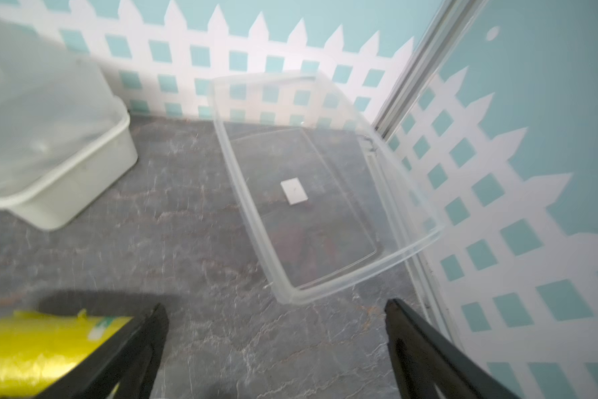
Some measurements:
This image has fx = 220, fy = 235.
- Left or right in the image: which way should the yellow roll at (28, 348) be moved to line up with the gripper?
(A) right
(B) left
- A
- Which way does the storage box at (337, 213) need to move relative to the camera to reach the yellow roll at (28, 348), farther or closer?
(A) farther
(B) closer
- B
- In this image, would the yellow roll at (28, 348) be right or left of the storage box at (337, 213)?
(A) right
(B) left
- B
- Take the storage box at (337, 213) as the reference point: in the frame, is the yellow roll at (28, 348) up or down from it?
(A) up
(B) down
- B
